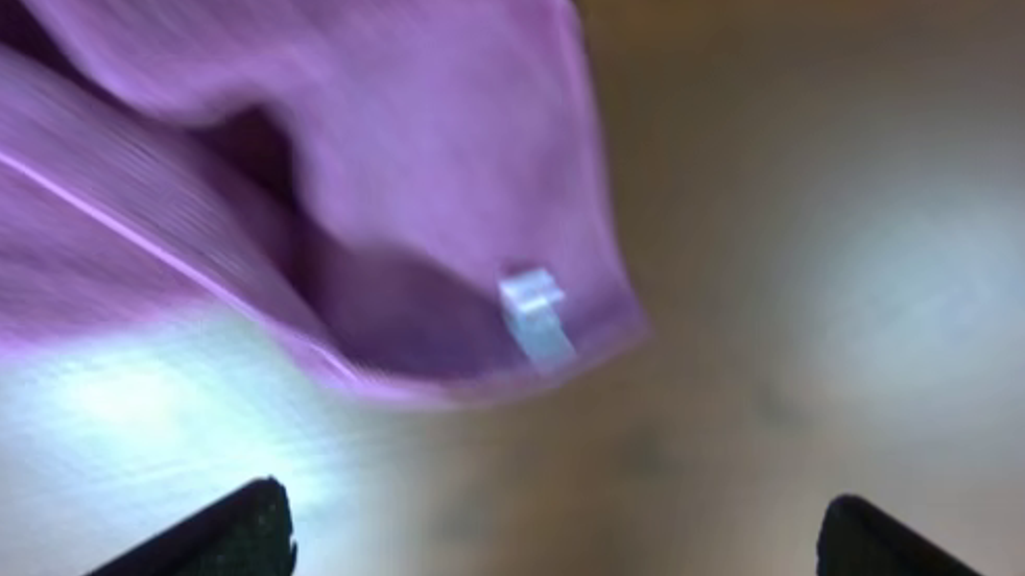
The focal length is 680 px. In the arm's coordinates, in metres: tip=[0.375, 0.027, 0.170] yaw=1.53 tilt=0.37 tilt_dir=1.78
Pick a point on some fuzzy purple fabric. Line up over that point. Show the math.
Fuzzy purple fabric: at (251, 115)
Spot straight below the gripper: (395, 247)
Gap right in the image ≈ -0.041 m
Gap up in the image ≈ 0.045 m
Image right, in the arm's axes = (cos(yaw), sin(yaw)) = (cos(1.53), sin(1.53)) = (0.041, 0.999)
Image up, in the arm's axes = (-sin(yaw), cos(yaw)) = (-0.999, 0.041)
Move = gap right × image right + gap up × image up = -0.041 × (0.041, 0.999) + 0.045 × (-0.999, 0.041) = (-0.047, -0.039) m
Goal = tip + move = (0.375, 0.027) + (-0.047, -0.039) = (0.328, -0.012) m
Distance to move = √((-0.047)² + (-0.039)²) = 0.061 m
Lined up already (within 0.02 m)? 0.061 ≥ 0.02, so no
